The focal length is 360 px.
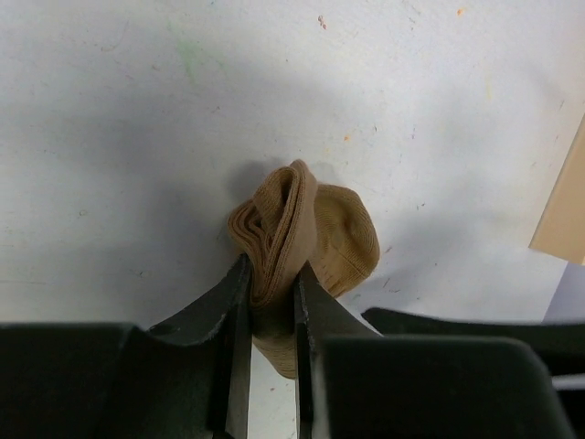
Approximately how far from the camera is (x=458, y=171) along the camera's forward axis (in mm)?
266

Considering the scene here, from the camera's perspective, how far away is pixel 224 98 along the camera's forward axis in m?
0.140

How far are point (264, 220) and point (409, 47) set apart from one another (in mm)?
131

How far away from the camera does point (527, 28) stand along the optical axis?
26.1 centimetres

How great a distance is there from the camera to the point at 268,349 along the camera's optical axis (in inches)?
5.71

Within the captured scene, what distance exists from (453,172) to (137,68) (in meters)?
0.225

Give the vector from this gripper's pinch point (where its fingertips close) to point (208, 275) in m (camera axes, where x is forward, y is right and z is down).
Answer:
(0.013, -0.031, 0.007)

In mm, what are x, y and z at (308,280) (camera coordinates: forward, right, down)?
(114, 6, 19)

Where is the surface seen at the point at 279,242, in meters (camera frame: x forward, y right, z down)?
(0.130, -0.004, 0.008)

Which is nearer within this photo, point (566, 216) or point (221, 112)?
point (221, 112)

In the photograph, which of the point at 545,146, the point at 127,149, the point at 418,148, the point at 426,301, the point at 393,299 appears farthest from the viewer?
the point at 545,146

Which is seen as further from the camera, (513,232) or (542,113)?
(513,232)

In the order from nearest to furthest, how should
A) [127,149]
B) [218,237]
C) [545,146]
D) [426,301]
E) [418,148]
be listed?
[127,149] < [218,237] < [418,148] < [426,301] < [545,146]

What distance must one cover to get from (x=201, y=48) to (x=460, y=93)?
181 millimetres

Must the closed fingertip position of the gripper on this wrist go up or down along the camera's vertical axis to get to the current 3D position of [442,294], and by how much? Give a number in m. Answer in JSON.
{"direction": "down", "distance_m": 0.047}

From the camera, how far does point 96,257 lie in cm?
13.0

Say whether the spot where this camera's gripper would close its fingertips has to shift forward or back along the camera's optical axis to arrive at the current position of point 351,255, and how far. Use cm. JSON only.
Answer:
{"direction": "forward", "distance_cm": 4.1}

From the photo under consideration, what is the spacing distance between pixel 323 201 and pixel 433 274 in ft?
0.565

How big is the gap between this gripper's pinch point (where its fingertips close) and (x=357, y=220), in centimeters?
5.2

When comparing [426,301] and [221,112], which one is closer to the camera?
[221,112]

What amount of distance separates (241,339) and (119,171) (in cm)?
7.5

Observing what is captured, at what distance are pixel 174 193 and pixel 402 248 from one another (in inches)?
6.76

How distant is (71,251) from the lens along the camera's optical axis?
0.124 meters

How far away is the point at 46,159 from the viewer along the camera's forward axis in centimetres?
11.1

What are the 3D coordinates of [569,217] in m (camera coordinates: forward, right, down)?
(0.399, 0.313, -0.005)

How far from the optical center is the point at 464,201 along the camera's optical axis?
0.944 feet

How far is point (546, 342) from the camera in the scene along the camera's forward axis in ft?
0.522
